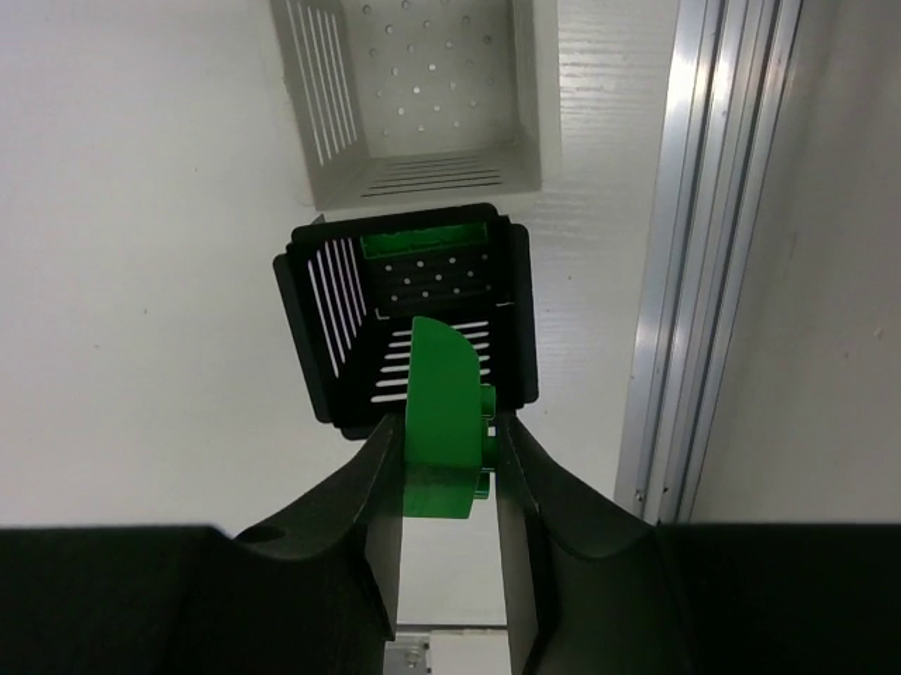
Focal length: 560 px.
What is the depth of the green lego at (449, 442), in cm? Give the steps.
True size ≈ 5.1 cm
Edges: (448, 518), (452, 328)
Size in pixels = √((452 - 448)² + (518 - 328)²) = 190 px
Depth = focal length × true size / size in pixels = 560 × 5.1 / 190 = 15.0 cm
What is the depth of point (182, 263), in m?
0.30
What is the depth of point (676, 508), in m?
0.39
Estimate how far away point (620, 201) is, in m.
0.28
